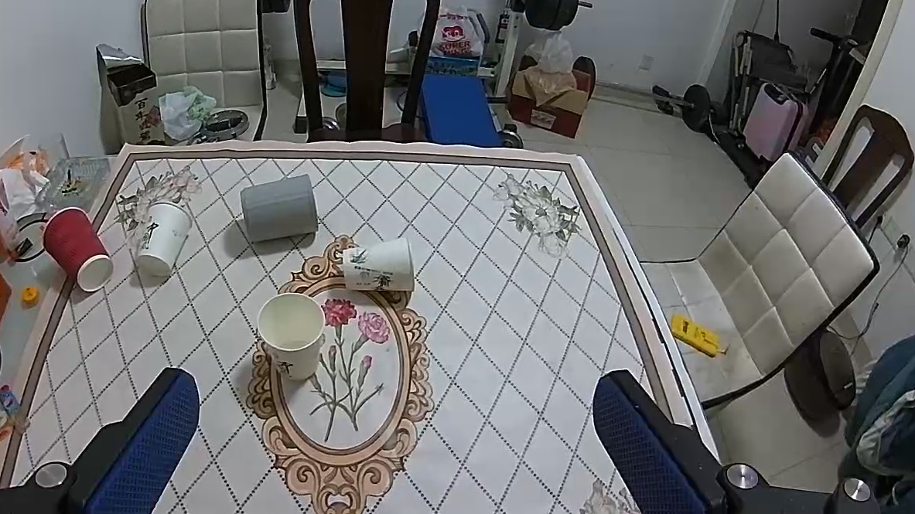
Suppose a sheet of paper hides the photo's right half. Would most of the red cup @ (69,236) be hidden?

no

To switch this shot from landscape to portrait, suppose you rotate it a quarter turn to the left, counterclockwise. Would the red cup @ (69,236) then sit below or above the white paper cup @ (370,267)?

below

